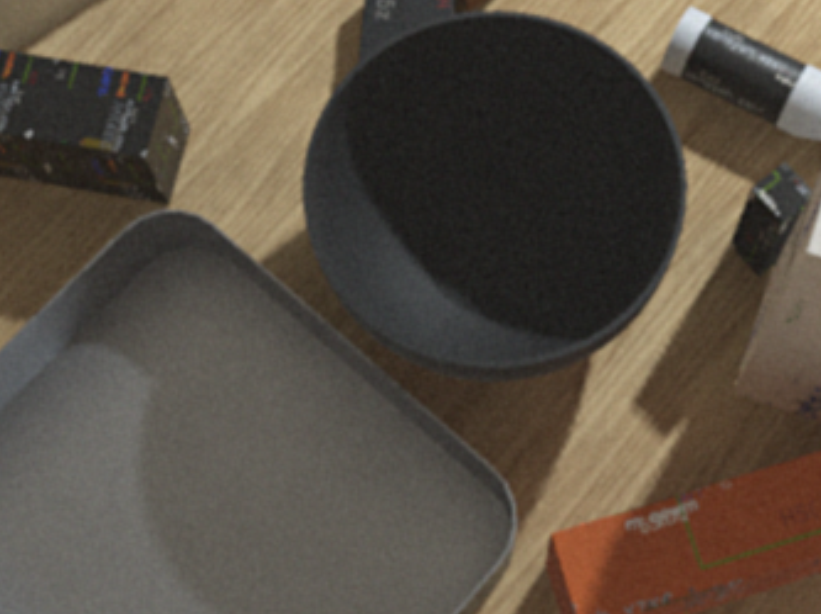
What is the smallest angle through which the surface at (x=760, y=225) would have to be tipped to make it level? 90 deg
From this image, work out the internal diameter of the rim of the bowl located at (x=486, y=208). 213 millimetres
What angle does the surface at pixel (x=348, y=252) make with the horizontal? 60 deg
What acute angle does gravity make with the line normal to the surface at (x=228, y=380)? 0 deg
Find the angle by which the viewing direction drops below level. 72 deg
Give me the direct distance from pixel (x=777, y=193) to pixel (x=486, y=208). 197 millimetres
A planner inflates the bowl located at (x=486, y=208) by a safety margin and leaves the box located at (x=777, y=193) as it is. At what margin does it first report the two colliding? 40 millimetres
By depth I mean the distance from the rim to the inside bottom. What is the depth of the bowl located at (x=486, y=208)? 116 millimetres
